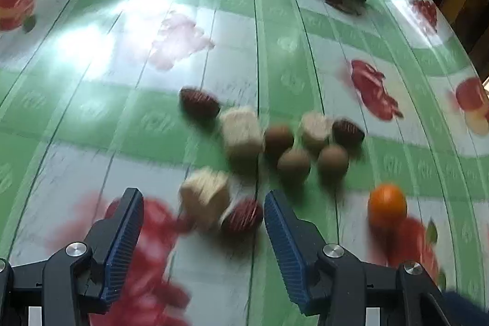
1. Quick check: width of the beige chunk at x=205, y=190?
2.7 centimetres
2. How far is the beige chunk at x=205, y=190 located from the small orange at x=387, y=201?
12.8 centimetres
